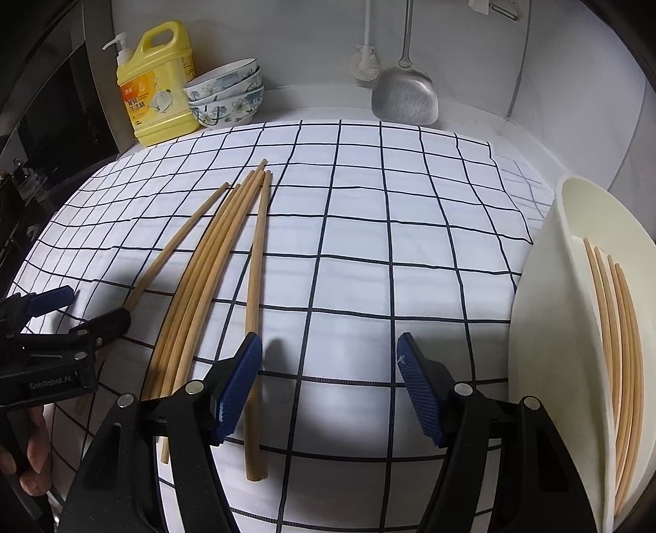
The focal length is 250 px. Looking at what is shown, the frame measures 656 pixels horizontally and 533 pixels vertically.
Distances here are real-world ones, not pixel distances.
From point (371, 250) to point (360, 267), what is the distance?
1.6cm

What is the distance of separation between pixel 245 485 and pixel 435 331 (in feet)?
0.426

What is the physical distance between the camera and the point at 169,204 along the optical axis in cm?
20.5

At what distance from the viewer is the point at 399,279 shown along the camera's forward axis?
0.153 meters

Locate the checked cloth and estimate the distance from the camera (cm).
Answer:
(390, 230), 17.6 cm

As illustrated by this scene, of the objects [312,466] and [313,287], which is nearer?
[312,466]

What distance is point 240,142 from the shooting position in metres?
0.254

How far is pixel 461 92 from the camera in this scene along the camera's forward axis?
296 millimetres

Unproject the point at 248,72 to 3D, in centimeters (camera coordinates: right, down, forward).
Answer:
(-10.7, -27.7, 23.8)

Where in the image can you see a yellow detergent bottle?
(158,82)

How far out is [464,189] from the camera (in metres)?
0.209

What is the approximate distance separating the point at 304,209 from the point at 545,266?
16.8 centimetres

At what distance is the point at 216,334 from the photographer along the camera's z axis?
0.431 ft

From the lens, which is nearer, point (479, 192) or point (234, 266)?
point (234, 266)

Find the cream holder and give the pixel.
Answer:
(545,312)

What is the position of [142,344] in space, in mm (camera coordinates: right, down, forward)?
(-120, 41, 126)

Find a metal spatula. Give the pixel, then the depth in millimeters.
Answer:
(404,96), 254 millimeters

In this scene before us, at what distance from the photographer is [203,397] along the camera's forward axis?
68 millimetres

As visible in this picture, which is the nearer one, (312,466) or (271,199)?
(312,466)

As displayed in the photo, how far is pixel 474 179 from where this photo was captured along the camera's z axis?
8.62 inches

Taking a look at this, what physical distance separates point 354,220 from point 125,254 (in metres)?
0.201
